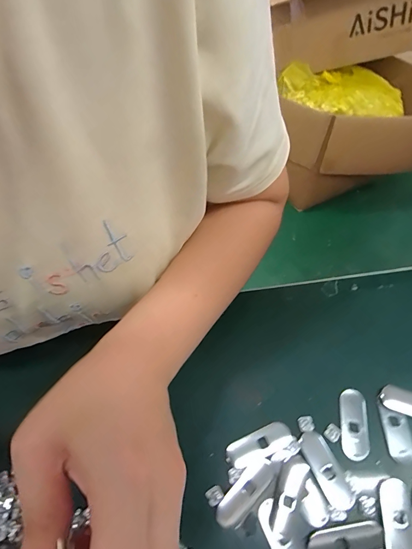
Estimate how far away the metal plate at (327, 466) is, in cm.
23.3
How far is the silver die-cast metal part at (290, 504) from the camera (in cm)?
22.3
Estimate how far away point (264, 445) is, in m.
0.24
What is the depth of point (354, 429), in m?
0.25
